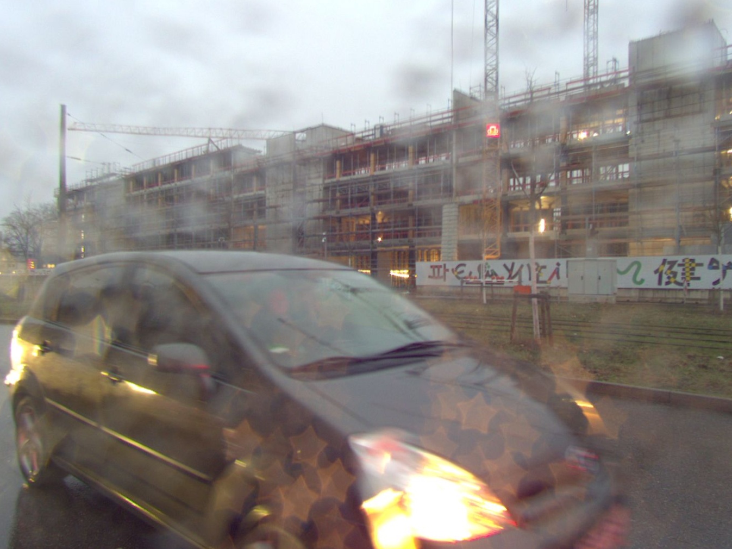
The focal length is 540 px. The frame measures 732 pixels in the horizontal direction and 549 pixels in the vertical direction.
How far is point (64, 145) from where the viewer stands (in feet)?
88.7

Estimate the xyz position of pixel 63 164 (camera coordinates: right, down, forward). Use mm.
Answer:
(-15150, -5371, 27015)

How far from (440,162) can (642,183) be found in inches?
829

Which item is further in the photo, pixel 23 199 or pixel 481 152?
pixel 481 152

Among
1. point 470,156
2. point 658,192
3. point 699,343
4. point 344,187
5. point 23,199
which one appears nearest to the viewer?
point 699,343

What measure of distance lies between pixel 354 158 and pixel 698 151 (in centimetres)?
3711

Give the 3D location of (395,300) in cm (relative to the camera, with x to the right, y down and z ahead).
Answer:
(19, 17, 354)

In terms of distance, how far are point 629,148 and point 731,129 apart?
7.20 metres

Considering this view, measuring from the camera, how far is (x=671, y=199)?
133 feet

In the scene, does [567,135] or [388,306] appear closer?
[388,306]

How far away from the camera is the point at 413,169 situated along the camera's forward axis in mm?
56473

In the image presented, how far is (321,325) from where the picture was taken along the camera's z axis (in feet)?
13.3

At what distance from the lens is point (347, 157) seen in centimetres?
6419

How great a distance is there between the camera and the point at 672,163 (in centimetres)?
4039

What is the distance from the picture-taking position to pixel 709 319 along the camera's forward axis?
18308mm

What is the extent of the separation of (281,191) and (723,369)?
217 feet

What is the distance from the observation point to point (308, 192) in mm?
67261

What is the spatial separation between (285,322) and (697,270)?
3569 centimetres

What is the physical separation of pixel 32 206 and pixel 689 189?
4342 cm

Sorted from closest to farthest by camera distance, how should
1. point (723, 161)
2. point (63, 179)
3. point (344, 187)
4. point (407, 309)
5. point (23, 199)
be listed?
point (407, 309), point (63, 179), point (23, 199), point (723, 161), point (344, 187)

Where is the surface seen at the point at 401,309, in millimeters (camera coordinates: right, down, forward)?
(227, 217, 3462)

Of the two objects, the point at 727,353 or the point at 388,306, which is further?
the point at 727,353

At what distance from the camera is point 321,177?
216 feet
